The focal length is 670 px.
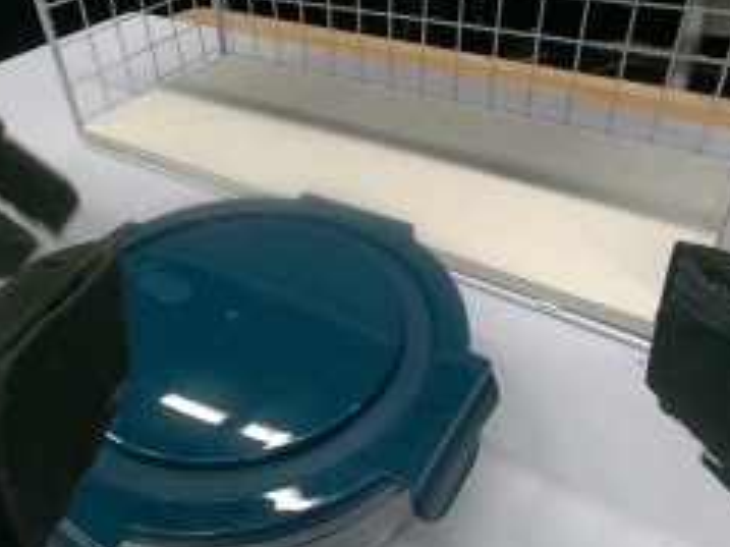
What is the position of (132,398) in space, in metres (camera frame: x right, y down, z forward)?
(-0.066, 0.036, 0.186)

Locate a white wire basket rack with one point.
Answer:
(471, 50)

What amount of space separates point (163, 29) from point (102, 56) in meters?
0.077

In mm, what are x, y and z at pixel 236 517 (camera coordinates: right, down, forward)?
(-31, 59, 161)

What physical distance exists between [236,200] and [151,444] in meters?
0.113

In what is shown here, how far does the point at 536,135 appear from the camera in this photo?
16.39 inches

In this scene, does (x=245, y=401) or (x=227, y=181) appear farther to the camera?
(x=227, y=181)

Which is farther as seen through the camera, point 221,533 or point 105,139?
point 105,139

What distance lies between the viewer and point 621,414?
0.267m

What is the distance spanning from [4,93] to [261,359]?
468 mm

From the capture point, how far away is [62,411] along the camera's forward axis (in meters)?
0.073

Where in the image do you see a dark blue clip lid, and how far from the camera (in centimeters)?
(270, 340), 20.0 centimeters

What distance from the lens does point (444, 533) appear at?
0.751 feet

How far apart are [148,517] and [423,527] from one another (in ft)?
0.340

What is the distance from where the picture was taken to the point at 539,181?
0.375m

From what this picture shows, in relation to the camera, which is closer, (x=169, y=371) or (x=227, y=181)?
(x=169, y=371)

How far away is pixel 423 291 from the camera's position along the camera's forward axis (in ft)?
0.723

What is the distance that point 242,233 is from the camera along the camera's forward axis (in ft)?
0.796

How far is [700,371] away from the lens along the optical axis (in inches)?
3.49
